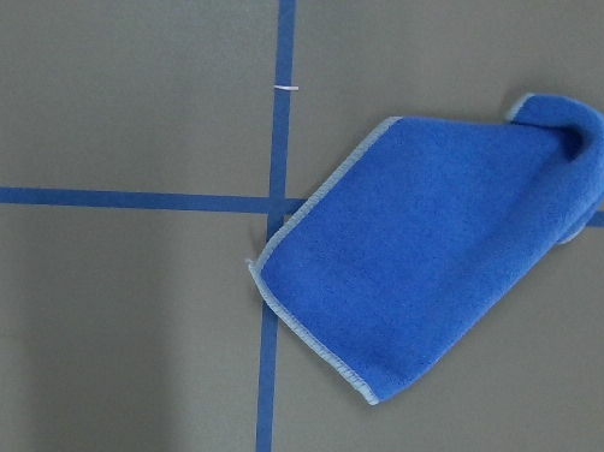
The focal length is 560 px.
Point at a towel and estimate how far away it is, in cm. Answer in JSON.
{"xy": [440, 210], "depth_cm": 34.1}
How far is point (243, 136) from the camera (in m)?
0.346
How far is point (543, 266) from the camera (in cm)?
35.0
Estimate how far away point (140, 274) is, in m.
0.352
